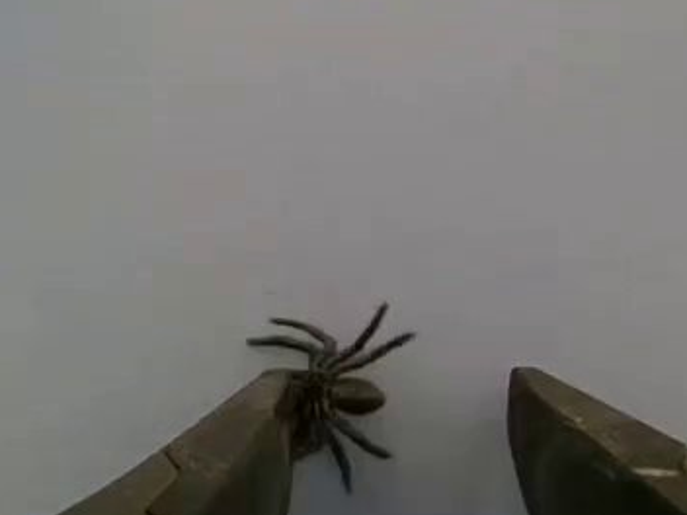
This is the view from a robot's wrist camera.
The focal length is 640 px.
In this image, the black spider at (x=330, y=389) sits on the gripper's left.
